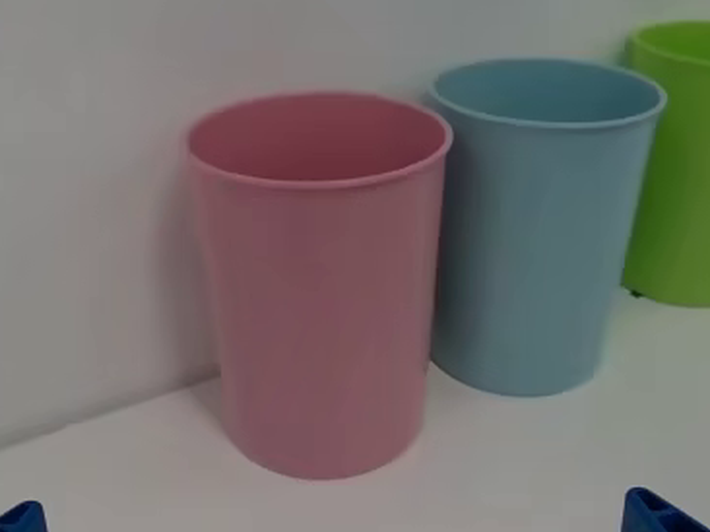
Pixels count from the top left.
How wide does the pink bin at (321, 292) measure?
The width of the pink bin at (321, 292) is 5.7 inches.

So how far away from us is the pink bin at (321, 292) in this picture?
The pink bin at (321, 292) appears at a camera distance of 17.5 inches.

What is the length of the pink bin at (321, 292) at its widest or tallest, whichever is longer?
The actual length of the pink bin at (321, 292) is close to 10.4 inches.

